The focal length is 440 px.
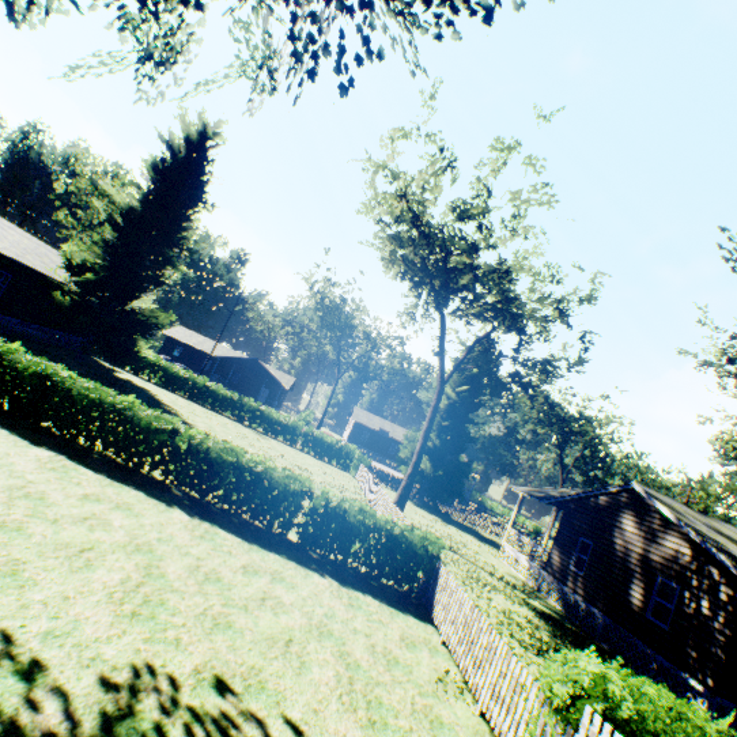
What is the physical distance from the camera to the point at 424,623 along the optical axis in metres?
12.1

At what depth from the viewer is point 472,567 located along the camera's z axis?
22329 millimetres

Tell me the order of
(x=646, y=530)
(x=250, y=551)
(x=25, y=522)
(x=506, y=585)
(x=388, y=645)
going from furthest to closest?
(x=506, y=585) > (x=646, y=530) > (x=250, y=551) > (x=388, y=645) > (x=25, y=522)

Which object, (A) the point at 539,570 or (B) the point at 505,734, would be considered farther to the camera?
(A) the point at 539,570

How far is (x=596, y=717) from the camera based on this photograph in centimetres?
637

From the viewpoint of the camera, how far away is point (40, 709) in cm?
453

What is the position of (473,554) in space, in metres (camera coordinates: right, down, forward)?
(6.03, 10.76, 26.41)

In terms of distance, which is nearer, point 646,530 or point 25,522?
point 25,522

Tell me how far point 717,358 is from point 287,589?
3964 cm

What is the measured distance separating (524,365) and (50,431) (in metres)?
25.7

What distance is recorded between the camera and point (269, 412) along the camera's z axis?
3793 cm

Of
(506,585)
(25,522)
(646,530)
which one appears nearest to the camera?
(25,522)

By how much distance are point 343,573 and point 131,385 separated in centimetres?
2335

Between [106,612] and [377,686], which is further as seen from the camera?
[377,686]

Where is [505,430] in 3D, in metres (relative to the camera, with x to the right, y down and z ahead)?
(24.13, 10.88, 80.21)

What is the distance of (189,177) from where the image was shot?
30637 mm

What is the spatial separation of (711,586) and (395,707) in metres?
13.8

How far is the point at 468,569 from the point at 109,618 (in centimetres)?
1778

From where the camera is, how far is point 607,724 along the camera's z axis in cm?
618

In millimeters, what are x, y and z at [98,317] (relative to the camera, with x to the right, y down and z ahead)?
(-18523, -3508, 28520)

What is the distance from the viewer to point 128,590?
7.17 metres

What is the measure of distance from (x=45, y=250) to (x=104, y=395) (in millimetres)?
26006

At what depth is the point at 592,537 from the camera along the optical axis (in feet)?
72.2
